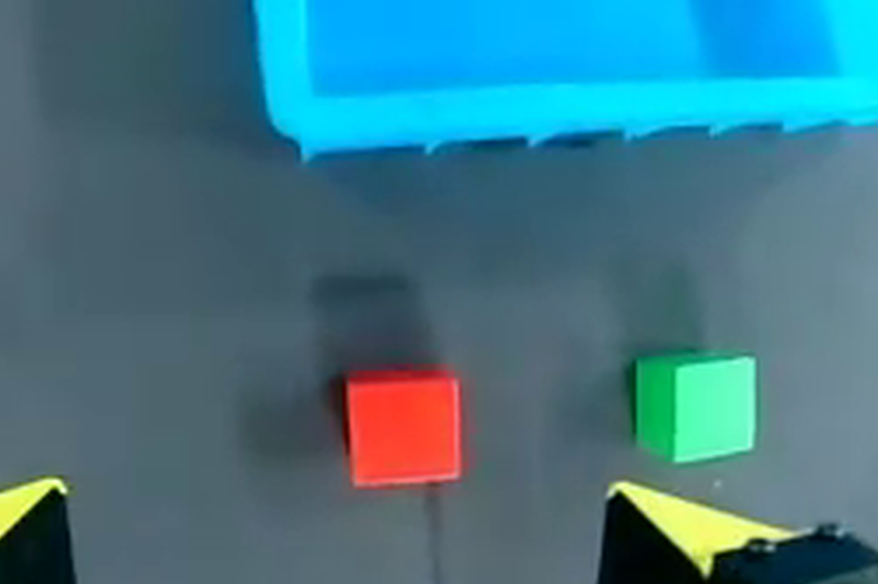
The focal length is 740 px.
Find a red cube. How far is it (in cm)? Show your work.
Location: (407, 417)
Endpoints: (348, 428), (459, 428)
Apparent size = 459 - 348 = 111 px
True size ≈ 3.1 cm
Distance from the camera = focal length × true size / apparent size = 740 × 3.1 / 111 = 20.7 cm
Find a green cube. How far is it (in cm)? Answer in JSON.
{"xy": [694, 400], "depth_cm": 19.5}
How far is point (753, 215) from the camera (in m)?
0.229
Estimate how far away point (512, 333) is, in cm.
22.5
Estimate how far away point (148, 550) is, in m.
0.217
